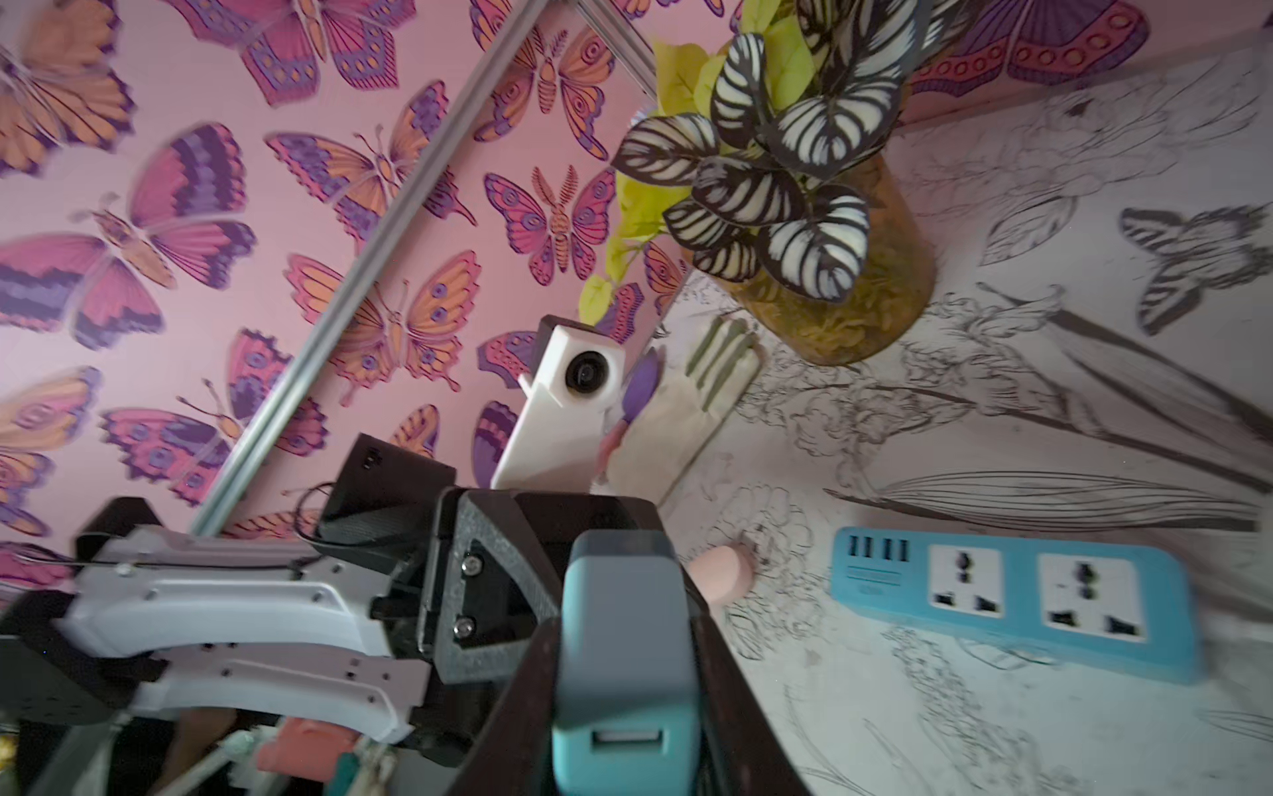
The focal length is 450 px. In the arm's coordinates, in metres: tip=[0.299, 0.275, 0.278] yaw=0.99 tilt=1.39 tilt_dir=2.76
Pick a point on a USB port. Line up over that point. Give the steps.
USB port: at (622, 737)
Spot straight below the gripper: (628, 645)
Offset right in the picture ~ 0.008 m
Offset up in the picture ~ -0.018 m
Picture right, in the arm's axes = (cos(yaw), sin(yaw)) = (cos(0.99), sin(0.99)) = (0.549, 0.836)
Picture up, in the arm's axes = (-sin(yaw), cos(yaw)) = (-0.836, 0.549)
Move = offset right * picture right + offset up * picture up = 0.008 * (0.549, 0.836) + (-0.018) * (-0.836, 0.549) = (0.019, -0.003) m
New position = tip + move = (0.299, 0.275) + (0.019, -0.003) = (0.318, 0.272) m
Distance to move = sqrt(0.019**2 + (-0.003)**2) = 0.019 m
Lined up already (within 0.02 m)? 0.019 < 0.02, so yes
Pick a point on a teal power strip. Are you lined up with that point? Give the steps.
Teal power strip: at (1014, 606)
Spot straight below the gripper: (628, 645)
Offset right in the picture ~ 0.040 m
Offset up in the picture ~ 0.066 m
Picture right, in the arm's axes = (cos(yaw), sin(yaw)) = (cos(0.99), sin(0.99)) = (0.549, 0.836)
Picture up, in the arm's axes = (-sin(yaw), cos(yaw)) = (-0.836, 0.549)
Move = offset right * picture right + offset up * picture up = 0.040 * (0.549, 0.836) + 0.066 * (-0.836, 0.549) = (-0.033, 0.070) m
New position = tip + move = (0.299, 0.275) + (-0.033, 0.070) = (0.266, 0.345) m
Distance to move = sqrt((-0.033)**2 + 0.070**2) = 0.077 m
Lined up (within 0.02 m)? 0.077 >= 0.02, so no
